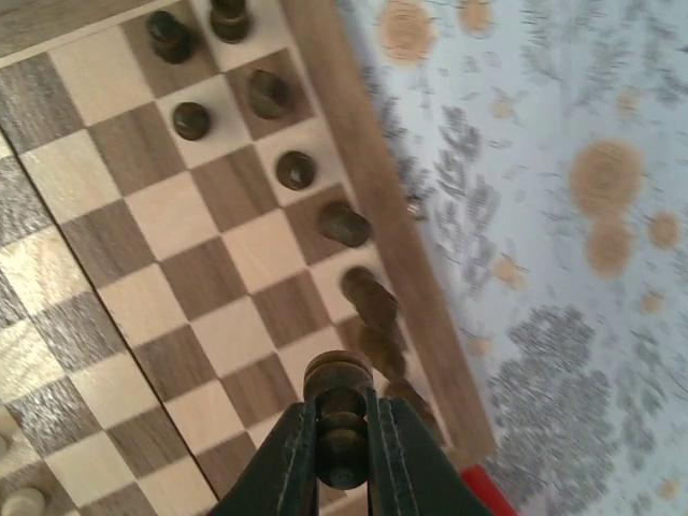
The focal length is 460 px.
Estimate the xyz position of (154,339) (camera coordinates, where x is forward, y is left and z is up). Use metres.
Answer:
(0.207, 0.086, -0.037)

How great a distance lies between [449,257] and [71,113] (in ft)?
0.63

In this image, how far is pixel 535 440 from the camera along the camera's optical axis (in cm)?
29.3

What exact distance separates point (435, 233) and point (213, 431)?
0.499ft

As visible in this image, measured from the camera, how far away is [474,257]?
259 mm

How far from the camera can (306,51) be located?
197mm

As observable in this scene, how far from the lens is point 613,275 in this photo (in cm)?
28.0

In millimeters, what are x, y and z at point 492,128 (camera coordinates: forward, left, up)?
(246, -79, 69)

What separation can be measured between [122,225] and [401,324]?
13.7cm

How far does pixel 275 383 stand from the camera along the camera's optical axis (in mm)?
224

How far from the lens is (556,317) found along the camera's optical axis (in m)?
0.28

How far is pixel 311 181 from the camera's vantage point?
205mm

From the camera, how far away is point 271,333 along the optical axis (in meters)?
0.22

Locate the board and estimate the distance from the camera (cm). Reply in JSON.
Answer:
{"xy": [130, 237], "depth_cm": 19.7}

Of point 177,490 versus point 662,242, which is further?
point 662,242

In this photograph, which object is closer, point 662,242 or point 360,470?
point 360,470

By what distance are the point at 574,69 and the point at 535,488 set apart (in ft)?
0.85

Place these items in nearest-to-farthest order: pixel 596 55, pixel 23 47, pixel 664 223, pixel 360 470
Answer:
pixel 360 470 → pixel 23 47 → pixel 596 55 → pixel 664 223
